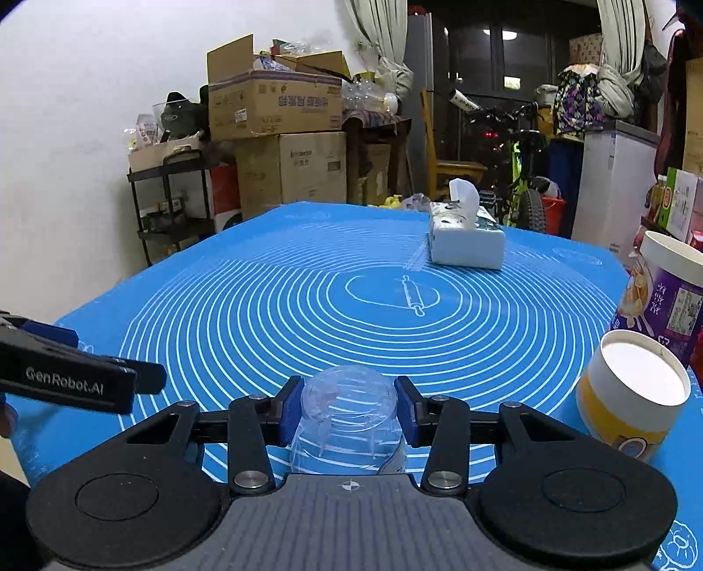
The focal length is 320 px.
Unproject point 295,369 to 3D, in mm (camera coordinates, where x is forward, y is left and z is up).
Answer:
(237, 39, -44)

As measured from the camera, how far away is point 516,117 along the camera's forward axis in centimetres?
119.0

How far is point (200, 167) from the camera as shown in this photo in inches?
42.25

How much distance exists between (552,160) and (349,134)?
162.0 centimetres

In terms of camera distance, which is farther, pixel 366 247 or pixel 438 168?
pixel 438 168

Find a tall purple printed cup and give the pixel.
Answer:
(668, 299)

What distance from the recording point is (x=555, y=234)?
1866 mm

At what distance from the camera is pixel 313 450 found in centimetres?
15.2

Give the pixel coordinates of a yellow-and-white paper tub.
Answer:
(628, 395)

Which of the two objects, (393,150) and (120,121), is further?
(393,150)

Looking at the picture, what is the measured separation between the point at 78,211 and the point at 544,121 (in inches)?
112.52

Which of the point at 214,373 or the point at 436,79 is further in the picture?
the point at 436,79

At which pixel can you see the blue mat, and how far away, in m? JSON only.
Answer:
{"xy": [264, 308], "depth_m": 0.316}

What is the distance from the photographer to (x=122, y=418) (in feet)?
0.61

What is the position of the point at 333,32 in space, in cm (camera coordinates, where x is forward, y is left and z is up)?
(159.1, 10.4, 180.9)

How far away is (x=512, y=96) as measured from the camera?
2308 millimetres

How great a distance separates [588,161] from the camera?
1.33 metres

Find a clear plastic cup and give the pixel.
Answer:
(347, 417)

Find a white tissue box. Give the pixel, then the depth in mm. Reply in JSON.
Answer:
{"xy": [466, 242], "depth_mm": 376}

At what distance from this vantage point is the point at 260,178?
3.622ft

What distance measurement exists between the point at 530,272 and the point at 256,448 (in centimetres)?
41.3

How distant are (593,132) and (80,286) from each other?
251.9 cm
